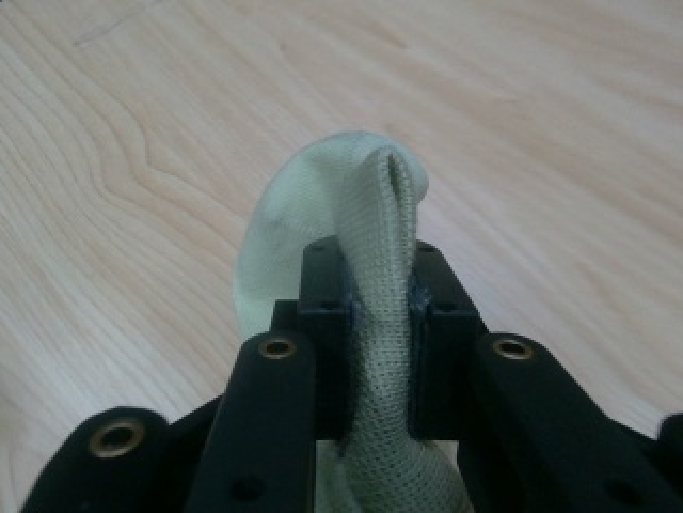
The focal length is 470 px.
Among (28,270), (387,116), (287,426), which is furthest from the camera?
(387,116)

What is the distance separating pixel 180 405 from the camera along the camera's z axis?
7.25 inches

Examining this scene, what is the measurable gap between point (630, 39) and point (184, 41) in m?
0.27

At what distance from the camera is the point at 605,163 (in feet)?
0.78

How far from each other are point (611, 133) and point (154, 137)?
0.24 m

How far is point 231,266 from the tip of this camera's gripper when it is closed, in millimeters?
114

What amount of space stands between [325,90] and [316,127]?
1.07 inches

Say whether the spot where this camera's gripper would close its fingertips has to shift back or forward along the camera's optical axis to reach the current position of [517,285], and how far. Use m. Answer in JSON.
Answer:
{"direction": "forward", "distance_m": 0.094}

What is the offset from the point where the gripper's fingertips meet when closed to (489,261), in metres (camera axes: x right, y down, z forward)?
(0.063, -0.004, 0.099)

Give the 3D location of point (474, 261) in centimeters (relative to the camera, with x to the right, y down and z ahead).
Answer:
(6.0, 0.2, 21.2)

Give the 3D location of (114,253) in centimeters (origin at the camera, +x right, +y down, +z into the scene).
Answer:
(-10.9, -0.2, 21.6)

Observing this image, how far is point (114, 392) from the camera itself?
0.612ft

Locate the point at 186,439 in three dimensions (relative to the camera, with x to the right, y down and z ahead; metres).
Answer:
(-0.022, 0.026, 0.064)

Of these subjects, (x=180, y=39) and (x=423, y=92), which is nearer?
(x=423, y=92)

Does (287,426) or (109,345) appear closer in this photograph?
(287,426)

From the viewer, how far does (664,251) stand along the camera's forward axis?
213 millimetres

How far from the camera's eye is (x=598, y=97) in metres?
0.26

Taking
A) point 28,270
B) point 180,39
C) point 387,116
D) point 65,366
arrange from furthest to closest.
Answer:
point 180,39 > point 387,116 > point 28,270 > point 65,366

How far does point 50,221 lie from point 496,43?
0.27 metres

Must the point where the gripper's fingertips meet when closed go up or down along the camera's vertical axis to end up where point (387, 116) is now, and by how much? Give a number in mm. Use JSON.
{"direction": "up", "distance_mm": 82}

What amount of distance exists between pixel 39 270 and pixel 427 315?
0.21 m

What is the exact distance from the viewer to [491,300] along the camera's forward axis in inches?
8.00

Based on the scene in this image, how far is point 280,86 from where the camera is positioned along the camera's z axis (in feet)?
0.87

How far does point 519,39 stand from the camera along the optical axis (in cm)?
28.0

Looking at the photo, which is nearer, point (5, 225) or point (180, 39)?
point (5, 225)

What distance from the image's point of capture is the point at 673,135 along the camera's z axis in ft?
0.80

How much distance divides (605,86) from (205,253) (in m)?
0.23
